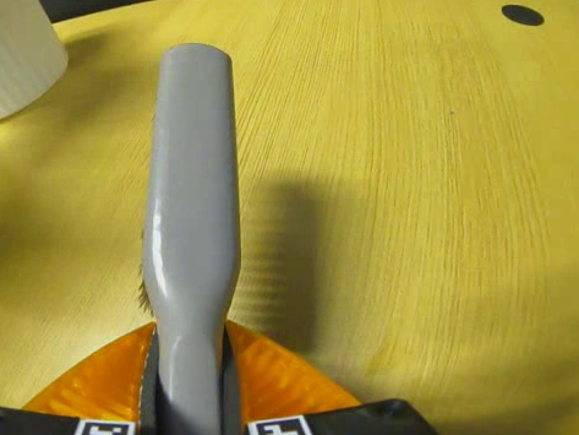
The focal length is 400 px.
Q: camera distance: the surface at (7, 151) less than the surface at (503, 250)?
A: nope
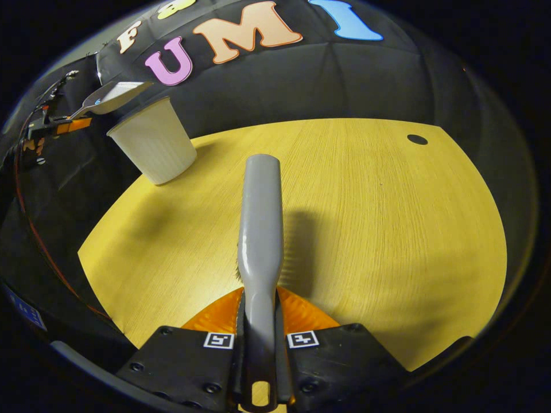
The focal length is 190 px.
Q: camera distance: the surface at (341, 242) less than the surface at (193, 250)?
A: yep
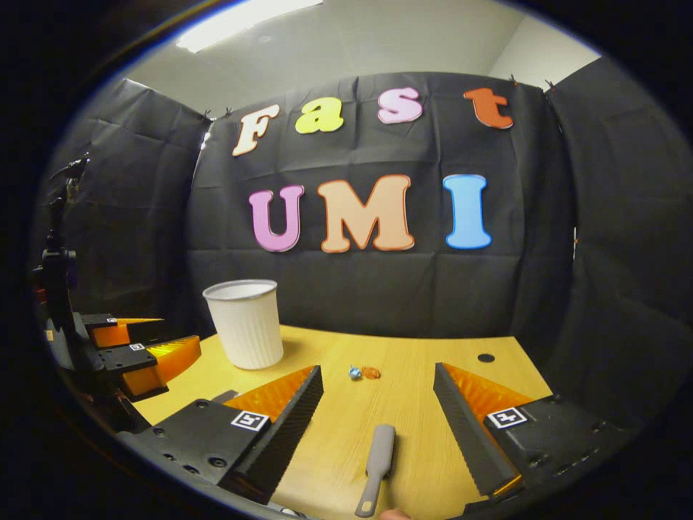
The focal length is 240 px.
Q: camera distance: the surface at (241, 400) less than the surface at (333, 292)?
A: yep
